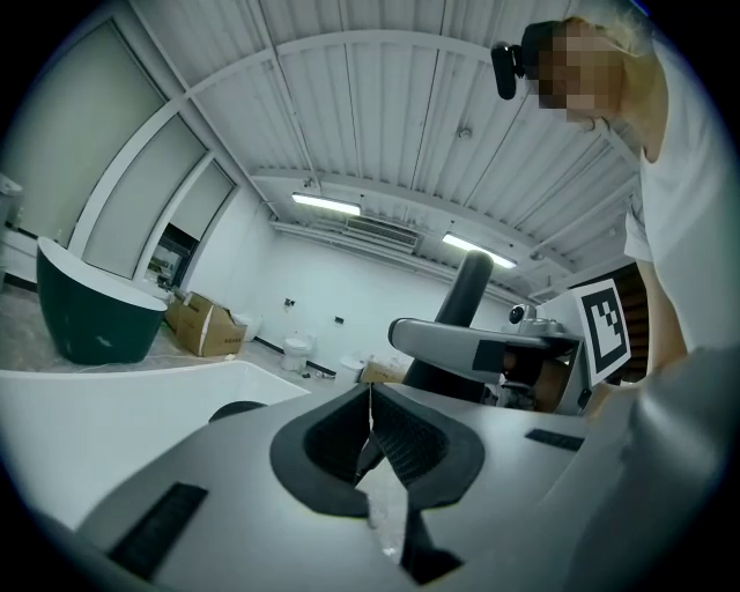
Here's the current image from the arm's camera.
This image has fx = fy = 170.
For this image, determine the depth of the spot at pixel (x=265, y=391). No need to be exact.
approx. 0.8 m

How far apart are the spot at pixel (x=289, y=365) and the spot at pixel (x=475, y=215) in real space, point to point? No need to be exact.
approx. 3.6 m

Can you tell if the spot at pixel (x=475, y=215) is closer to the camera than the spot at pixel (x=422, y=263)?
yes

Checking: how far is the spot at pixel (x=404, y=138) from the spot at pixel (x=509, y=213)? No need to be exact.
approx. 1.6 m

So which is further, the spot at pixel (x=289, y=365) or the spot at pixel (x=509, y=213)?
the spot at pixel (x=289, y=365)

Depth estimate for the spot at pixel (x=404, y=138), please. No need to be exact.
approx. 1.4 m

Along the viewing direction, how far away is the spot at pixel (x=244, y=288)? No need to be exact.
approx. 3.3 m

